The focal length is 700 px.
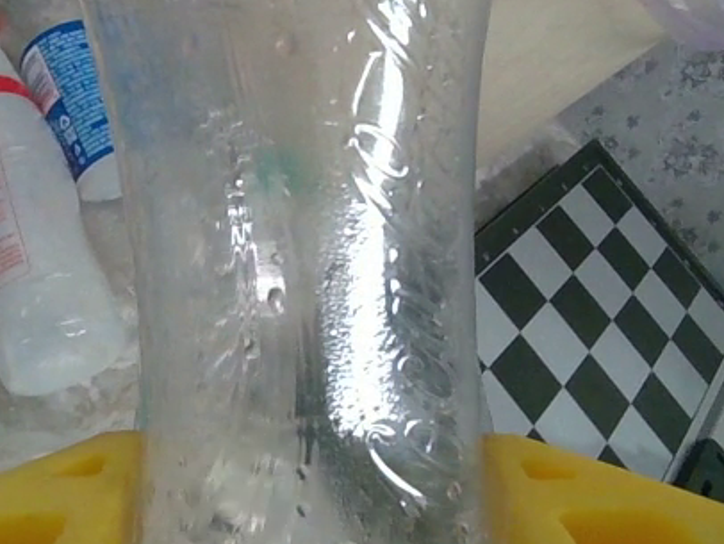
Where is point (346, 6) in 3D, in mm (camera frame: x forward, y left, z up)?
(75, 2, 29)

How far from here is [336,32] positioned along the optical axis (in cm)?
7.5

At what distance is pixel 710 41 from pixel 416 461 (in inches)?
10.95

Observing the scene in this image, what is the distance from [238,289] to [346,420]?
0.018 m

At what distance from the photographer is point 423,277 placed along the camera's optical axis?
79mm

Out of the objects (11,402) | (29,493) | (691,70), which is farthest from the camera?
(691,70)

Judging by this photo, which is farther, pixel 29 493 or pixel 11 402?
pixel 11 402

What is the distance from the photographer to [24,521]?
0.228 feet

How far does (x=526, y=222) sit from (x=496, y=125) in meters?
0.152

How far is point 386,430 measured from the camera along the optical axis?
7.5cm

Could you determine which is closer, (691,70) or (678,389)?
(678,389)

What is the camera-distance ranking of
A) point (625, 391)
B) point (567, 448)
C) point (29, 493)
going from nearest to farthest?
point (29, 493), point (567, 448), point (625, 391)

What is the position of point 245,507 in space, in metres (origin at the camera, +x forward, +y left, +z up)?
(0.073, 0.012, -0.024)

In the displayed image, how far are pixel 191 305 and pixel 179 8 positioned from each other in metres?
0.033

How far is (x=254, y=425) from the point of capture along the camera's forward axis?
2.91 inches

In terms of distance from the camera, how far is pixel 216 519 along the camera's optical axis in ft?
0.239

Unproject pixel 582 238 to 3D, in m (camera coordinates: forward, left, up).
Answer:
(0.503, -0.153, 0.025)

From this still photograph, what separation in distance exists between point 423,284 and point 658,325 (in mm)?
472

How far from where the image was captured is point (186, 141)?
0.075 metres

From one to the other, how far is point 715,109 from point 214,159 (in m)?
0.663

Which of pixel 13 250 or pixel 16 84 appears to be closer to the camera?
pixel 13 250

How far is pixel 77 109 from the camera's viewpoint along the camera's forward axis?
318 millimetres

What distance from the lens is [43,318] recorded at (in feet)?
0.862
